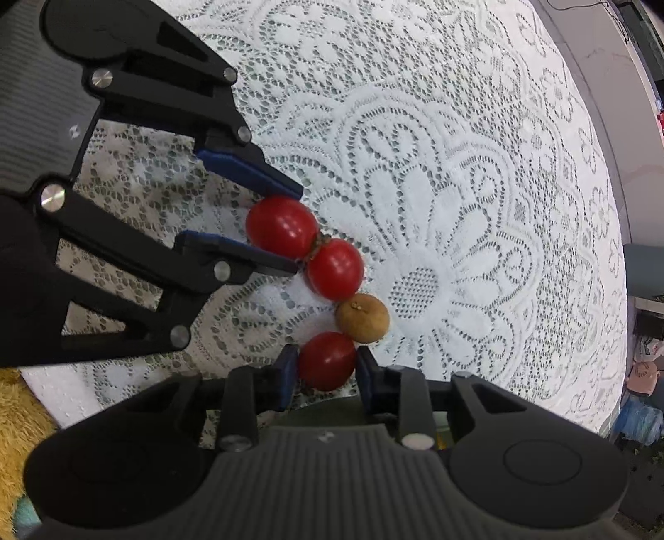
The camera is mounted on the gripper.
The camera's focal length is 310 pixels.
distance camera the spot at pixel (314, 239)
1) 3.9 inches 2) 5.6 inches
2
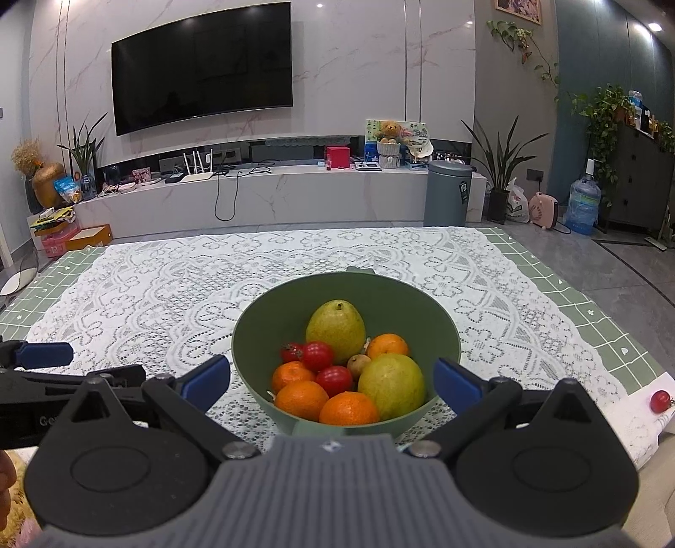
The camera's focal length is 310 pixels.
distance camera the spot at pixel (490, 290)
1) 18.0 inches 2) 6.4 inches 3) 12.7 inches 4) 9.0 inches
1
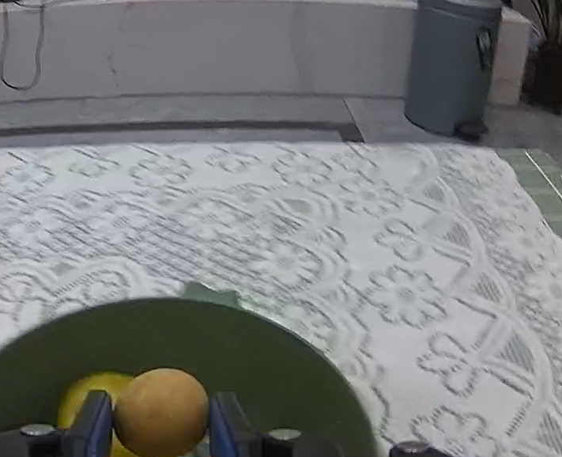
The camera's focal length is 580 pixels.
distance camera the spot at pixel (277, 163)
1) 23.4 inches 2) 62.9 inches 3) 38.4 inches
1
